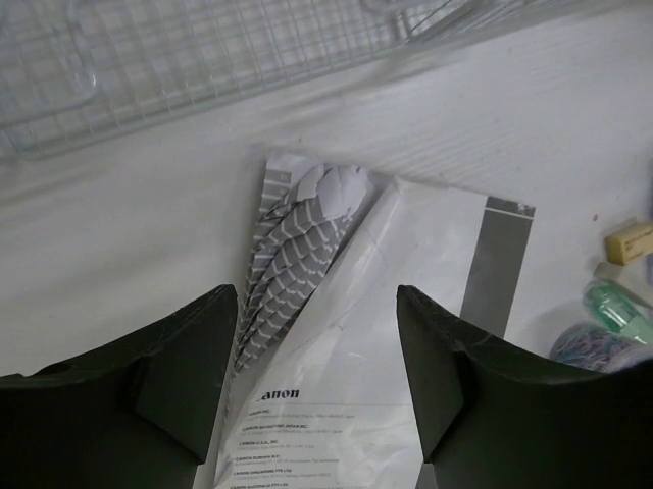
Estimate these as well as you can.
closer one (the booklet @ (428, 265), pixel (43, 31)): Pixel (43, 31)
more remote of pixel (54, 224) and pixel (544, 269): Pixel (544, 269)
depth of pixel (359, 122): 23.6 centimetres
estimated depth of pixel (250, 54): 21.4 centimetres
line length pixel (43, 31) to the booklet @ (428, 265): 24.2 centimetres
pixel (30, 263) range from camera: 20.6 centimetres
